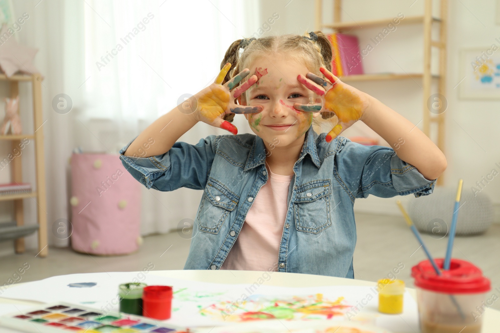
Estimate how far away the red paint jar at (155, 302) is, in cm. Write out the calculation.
Edge pixels: (157, 285), (157, 319)
Real span parallel to the image plane ≈ 4.6 cm
Span in the image = 319 − 285 = 34 px
Focal length ≈ 1120 px
Distance = focal length × real span ÷ span in the image = 1120 × 4.6 ÷ 34 = 151.5 cm
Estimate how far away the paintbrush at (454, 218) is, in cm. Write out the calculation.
Edge pixels: (461, 179), (446, 269)
Real span parallel to the image plane ≈ 11.8 cm
Span in the image = √((461 − 446)² + (269 − 179)²) = 91 px
Distance = focal length × real span ÷ span in the image = 1120 × 11.8 ÷ 91 = 145.2 cm
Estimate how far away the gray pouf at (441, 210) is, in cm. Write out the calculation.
Edge pixels: (408, 211), (493, 211)
Real span parallel to the image plane ≈ 34.0 cm
Span in the image = 493 − 408 = 85 px
Distance = focal length × real span ÷ span in the image = 1120 × 34.0 ÷ 85 = 448.0 cm
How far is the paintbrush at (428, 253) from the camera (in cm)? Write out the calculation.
Edge pixels: (397, 200), (464, 318)
Real span parallel to the image plane ≈ 17.4 cm
Span in the image = √((464 − 397)² + (318 − 200)²) = 136 px
Distance = focal length × real span ÷ span in the image = 1120 × 17.4 ÷ 136 = 143.3 cm
